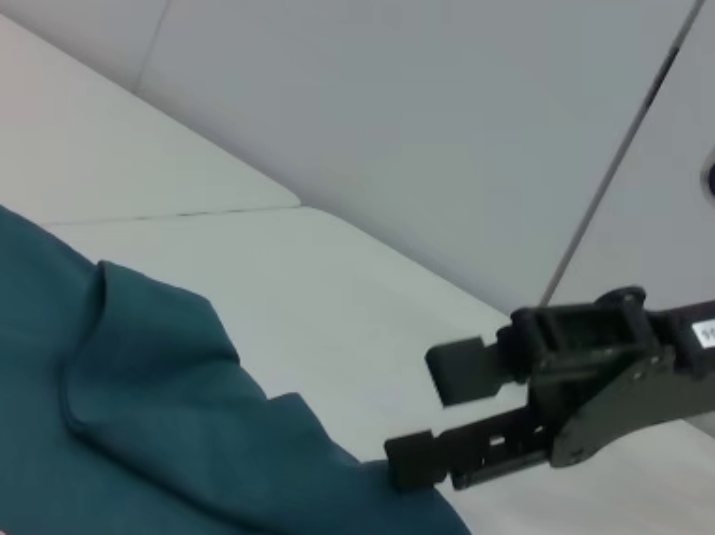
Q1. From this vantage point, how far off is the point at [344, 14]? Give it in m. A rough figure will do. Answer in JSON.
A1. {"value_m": 0.86}

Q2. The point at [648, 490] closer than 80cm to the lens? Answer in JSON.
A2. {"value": true}

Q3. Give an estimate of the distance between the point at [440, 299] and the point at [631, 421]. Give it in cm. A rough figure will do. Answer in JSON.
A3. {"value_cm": 35}

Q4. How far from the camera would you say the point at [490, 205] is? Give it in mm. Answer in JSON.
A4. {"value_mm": 826}

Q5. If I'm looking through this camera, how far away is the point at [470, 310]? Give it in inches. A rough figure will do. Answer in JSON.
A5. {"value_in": 31}

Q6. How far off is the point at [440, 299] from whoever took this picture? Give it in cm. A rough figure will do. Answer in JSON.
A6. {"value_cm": 78}

